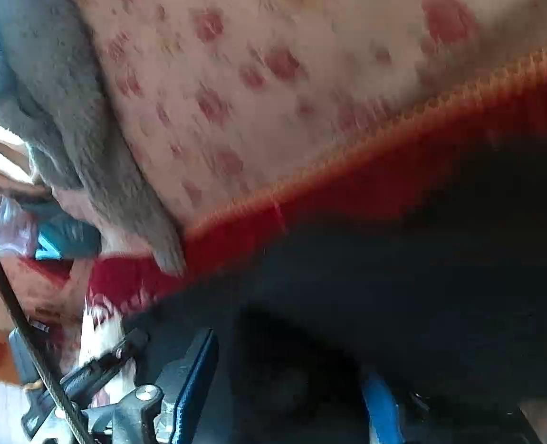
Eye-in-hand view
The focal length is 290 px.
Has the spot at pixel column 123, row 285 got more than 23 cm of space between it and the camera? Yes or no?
Yes.
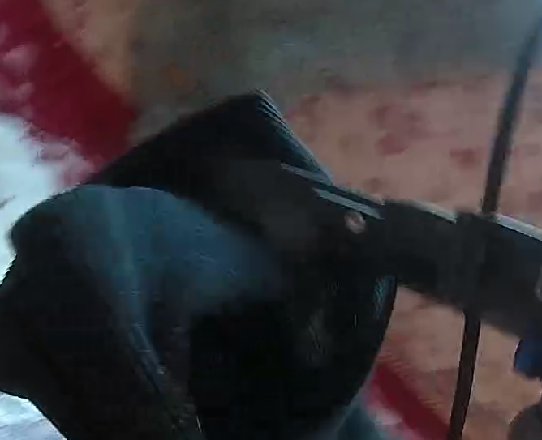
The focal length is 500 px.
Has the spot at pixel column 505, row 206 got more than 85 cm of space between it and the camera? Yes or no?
No.
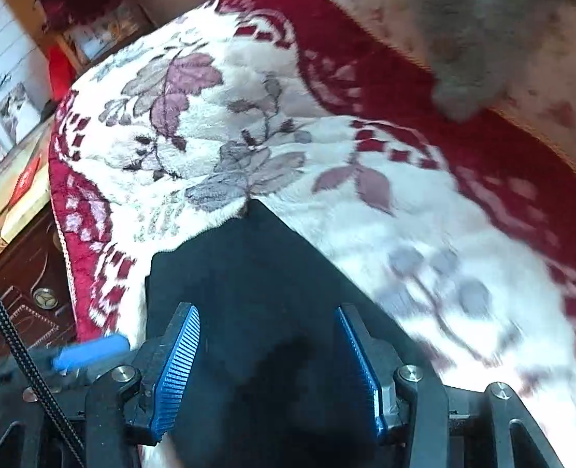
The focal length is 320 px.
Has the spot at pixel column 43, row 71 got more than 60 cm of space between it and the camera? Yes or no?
Yes.
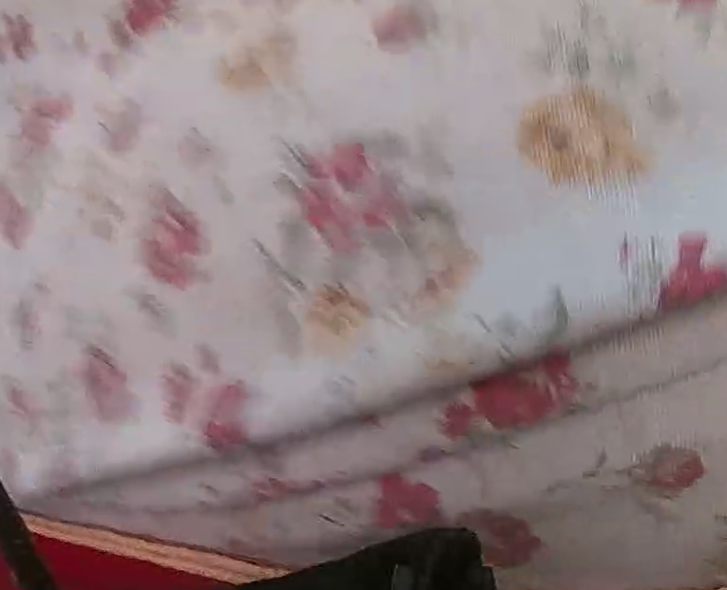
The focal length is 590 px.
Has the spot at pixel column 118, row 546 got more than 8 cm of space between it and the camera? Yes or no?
Yes.
